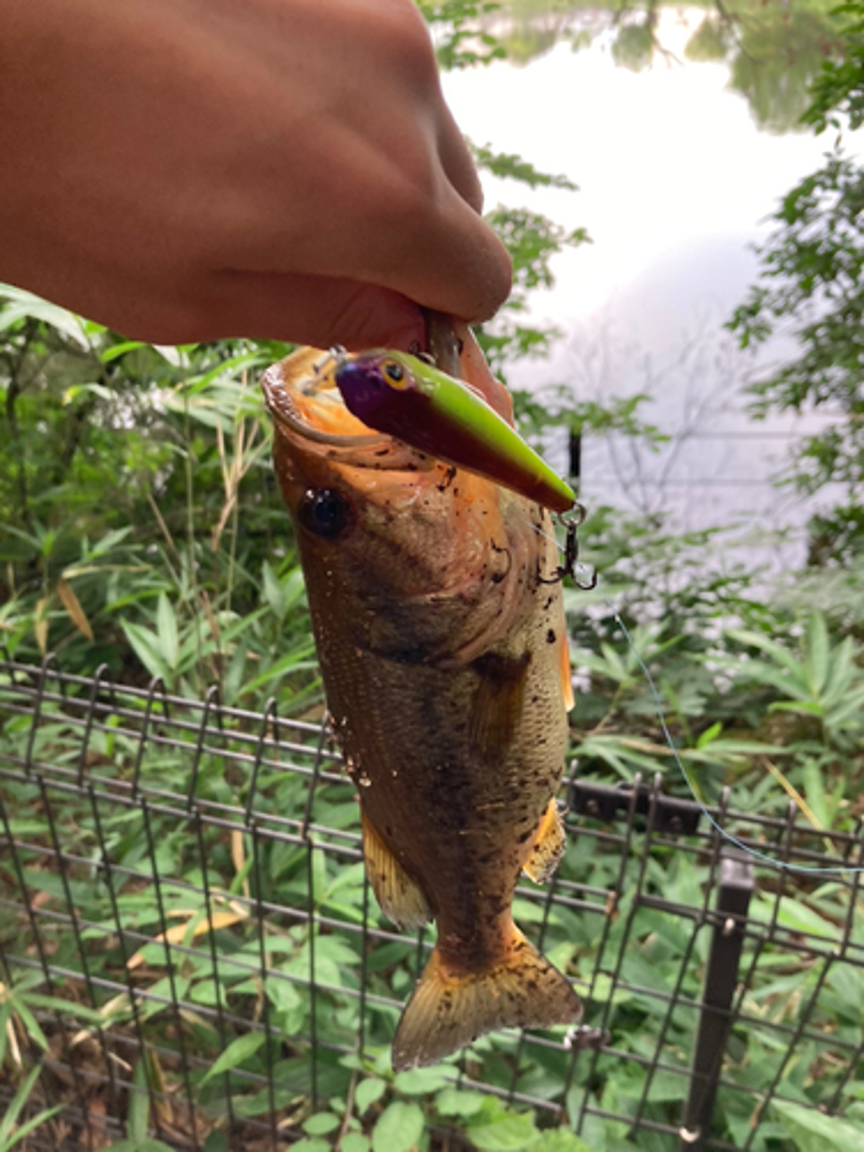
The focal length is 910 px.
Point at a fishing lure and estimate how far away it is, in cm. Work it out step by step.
Position in the image: (445, 422)
Edge pixels: (332, 353), (574, 501)
Size in pixels = √((574 - 332)² + (501 - 353)²) = 284 px
Actual size ≈ 7.1 cm
Distance = focal length · actual size / size in pixels = 910 · 7.1 / 284 = 22.8 cm
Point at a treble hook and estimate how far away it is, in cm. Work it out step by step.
Position in the image: (572, 549)
Edge pixels: (574, 505), (581, 590)
Size in pixels = √((581 - 574)² + (590 - 505)²) = 85 px
Actual size ≈ 2.8 cm
Distance = focal length · actual size / size in pixels = 910 · 2.8 / 85 = 30.0 cm
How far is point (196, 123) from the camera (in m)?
0.23
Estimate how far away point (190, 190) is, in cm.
24.0
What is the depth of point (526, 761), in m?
0.35
